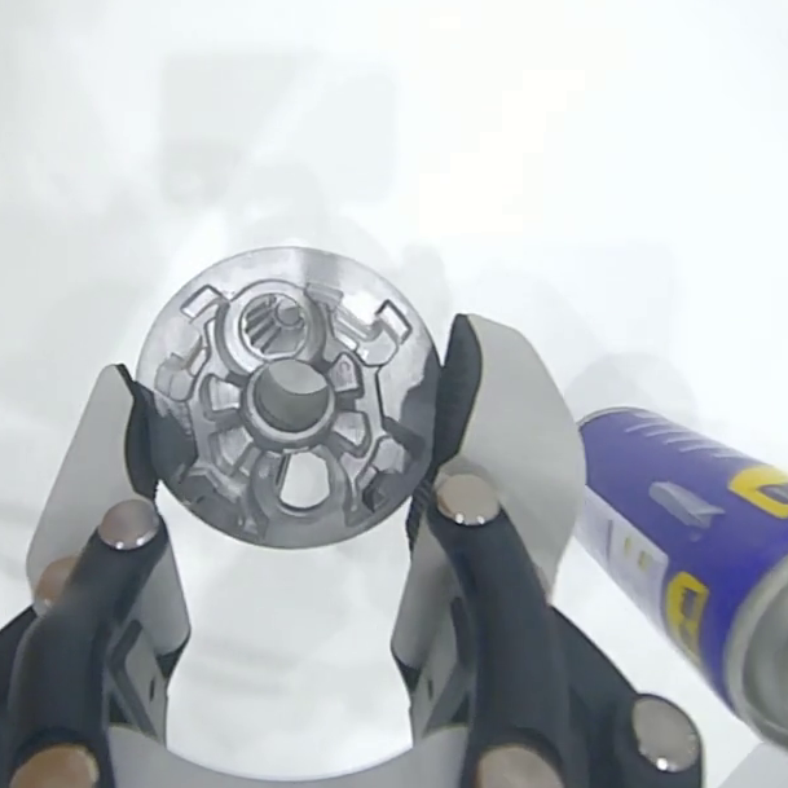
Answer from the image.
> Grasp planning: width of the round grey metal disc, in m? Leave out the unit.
0.053
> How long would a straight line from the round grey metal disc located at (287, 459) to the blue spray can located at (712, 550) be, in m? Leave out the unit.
0.083
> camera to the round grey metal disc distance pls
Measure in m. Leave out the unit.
0.113
